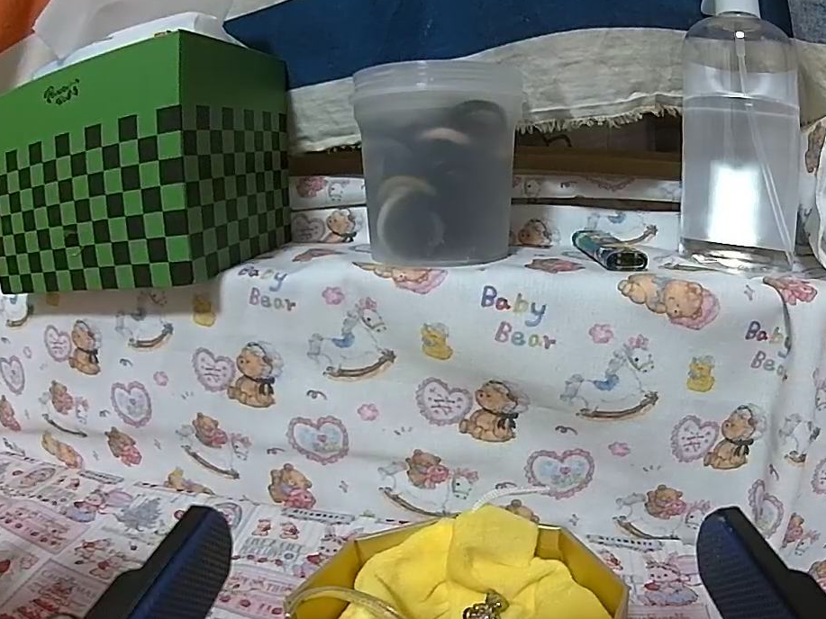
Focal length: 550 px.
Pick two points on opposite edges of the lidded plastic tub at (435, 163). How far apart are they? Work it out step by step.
Physical size ~ 7.8 cm
Edges: (363, 167), (512, 160)
Size in the image = sqrt((512 - 363)**2 + (167 - 160)**2) = 149 px
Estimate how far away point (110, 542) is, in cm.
25.8
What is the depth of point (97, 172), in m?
0.235
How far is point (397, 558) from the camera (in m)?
0.227
